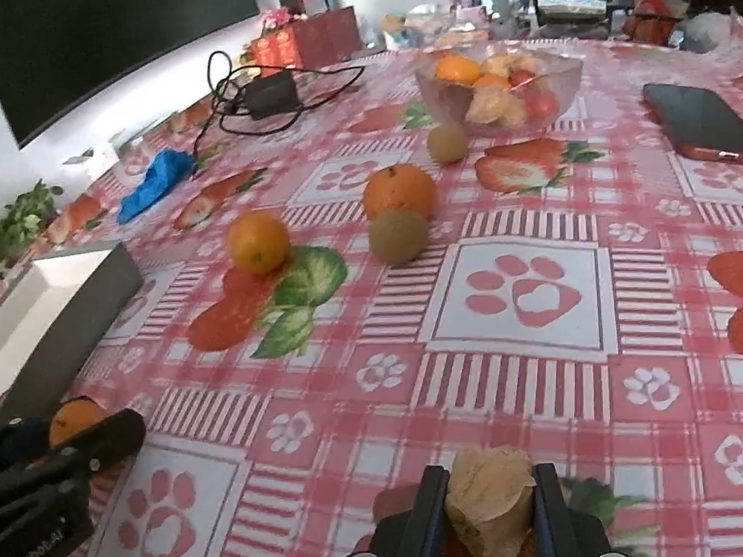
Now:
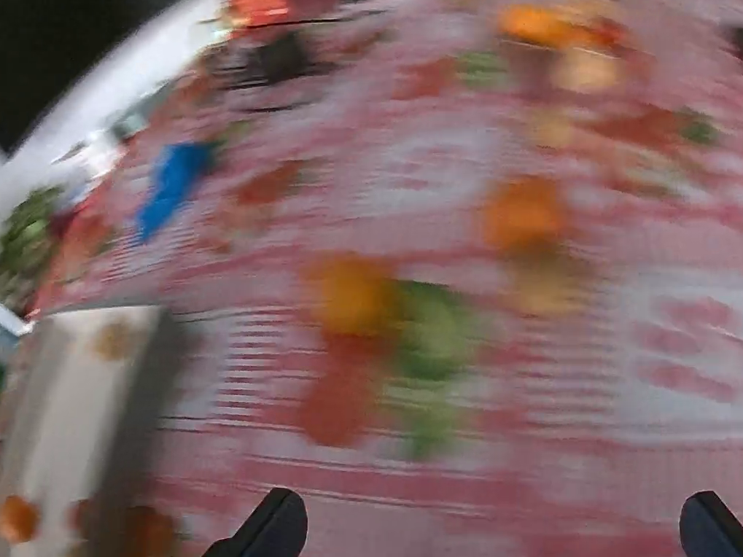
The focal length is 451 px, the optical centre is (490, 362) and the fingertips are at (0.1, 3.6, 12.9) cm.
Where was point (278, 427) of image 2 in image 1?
[178, 339]
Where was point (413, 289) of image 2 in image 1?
[305, 250]
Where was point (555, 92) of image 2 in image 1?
[464, 126]
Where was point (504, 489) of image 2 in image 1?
[328, 380]
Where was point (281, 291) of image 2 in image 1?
[213, 252]
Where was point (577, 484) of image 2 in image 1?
[386, 377]
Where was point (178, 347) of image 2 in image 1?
[130, 291]
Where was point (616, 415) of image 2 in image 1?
[435, 332]
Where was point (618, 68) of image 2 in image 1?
[526, 111]
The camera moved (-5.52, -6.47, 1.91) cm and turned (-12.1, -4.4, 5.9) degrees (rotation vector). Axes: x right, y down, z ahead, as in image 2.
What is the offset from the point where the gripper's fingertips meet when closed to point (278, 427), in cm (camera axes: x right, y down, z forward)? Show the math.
Match in image 1: (178, 339)
Lens distortion: significant, but it mostly cancels in the depth
Corrected for the turn = (178, 339) rotated by (12.1, 4.4, -5.9) degrees = (214, 275)
Disparity in y = 275 - 427 = -152 px
Pixels from centre = 275 - 362 = -87 px
Depth = (focal length * move down - pixels from centre * move ahead) / disparity = (451 * (-6.47) - (-87) * 1.91) / (-152) = (-2917.97 - (-166.17)) / (-152) = -2751.8 / (-152) = 18.1 cm
Right of the camera ~ -9.3 cm
Down from the camera ~ 2.9 cm
From the fingertips = (right, down, depth) - fingertips = (-9.3, 2.9, 18.1) - (0.1, 3.6, 12.9) = (-9.4, -0.7, 5.2) cm
Between the fingers? no
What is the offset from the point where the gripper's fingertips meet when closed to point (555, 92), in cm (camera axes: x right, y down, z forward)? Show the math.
Match in image 1: (464, 126)
Lens distortion: significant, but it mostly cancels in the depth
Corrected for the turn = (464, 126) rotated by (12.1, 4.4, -5.9) degrees = (464, -8)
Disparity in y = -8 - 92 = -100 px
Pixels from centre = -8 - 362 = -370 px
Depth = (focal length * move down - pixels from centre * move ahead) / disparity = (451 * (-6.47) - (-370) * 1.91) / (-100) = (-2917.97 - (-706.7)) / (-100) = -2211.27 / (-100) = 22.1 cm
Right of the camera ~ 3.7 cm
Down from the camera ~ -15.3 cm
From the fingertips = (right, down, depth) - fingertips = (3.7, -15.3, 22.1) - (0.1, 3.6, 12.9) = (3.6, -18.9, 9.2) cm
Between the fingers? no
